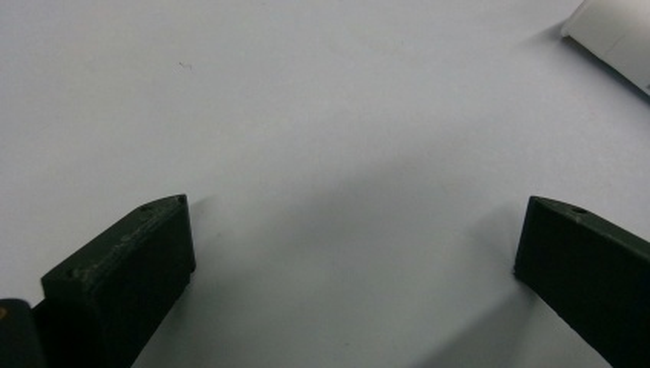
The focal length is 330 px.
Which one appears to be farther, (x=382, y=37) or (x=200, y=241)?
(x=382, y=37)

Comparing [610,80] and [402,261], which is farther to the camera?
[610,80]

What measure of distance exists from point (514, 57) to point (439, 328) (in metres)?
0.108

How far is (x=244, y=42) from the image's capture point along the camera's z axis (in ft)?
0.451

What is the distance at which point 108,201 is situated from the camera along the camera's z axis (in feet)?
0.356

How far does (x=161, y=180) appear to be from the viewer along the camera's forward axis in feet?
0.365

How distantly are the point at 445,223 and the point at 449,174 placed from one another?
17mm

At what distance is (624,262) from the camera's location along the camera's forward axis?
5.8cm

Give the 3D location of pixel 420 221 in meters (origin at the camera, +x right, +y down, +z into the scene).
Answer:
(0.030, 0.012, 0.103)

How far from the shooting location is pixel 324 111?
4.79 inches

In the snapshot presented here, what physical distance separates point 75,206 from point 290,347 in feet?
0.273

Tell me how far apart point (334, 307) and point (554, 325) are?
0.055 m

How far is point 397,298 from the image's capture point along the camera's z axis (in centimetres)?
9.4

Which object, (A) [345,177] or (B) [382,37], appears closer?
(A) [345,177]

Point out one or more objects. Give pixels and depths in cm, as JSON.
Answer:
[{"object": "bar", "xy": [612, 39], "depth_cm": 11.8}]

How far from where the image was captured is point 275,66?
0.131 m

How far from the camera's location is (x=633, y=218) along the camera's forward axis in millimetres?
103

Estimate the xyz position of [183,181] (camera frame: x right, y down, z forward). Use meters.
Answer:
(-0.047, -0.001, 0.111)
